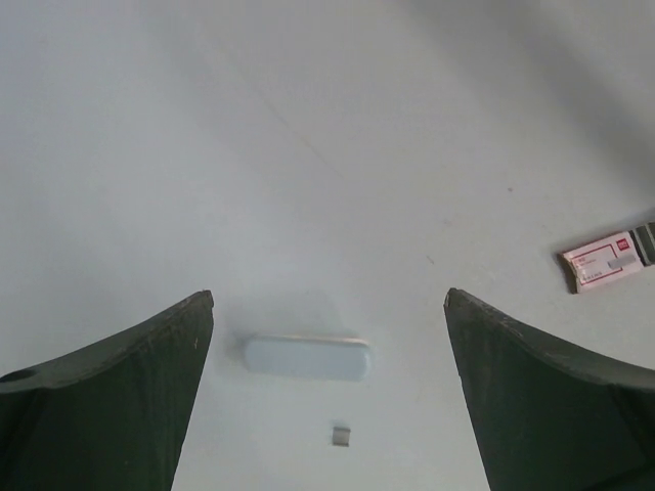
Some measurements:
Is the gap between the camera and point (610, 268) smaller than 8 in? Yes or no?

no

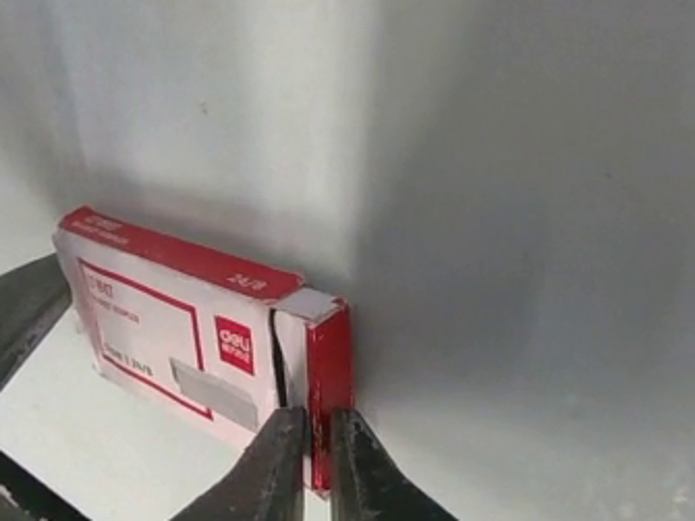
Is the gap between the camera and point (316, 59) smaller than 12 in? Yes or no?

yes

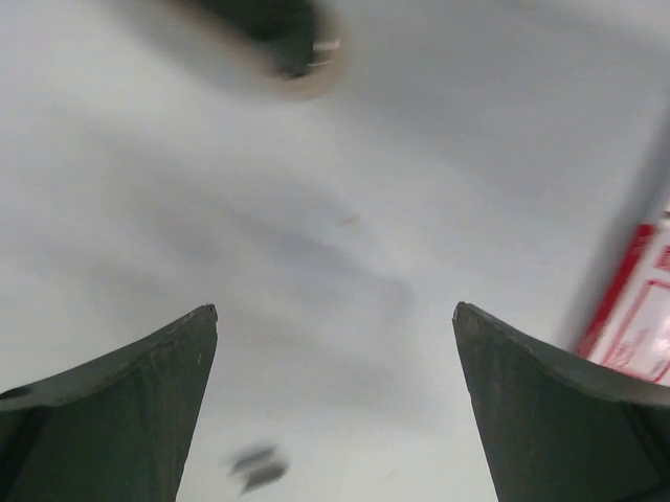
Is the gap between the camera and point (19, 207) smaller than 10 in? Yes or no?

yes

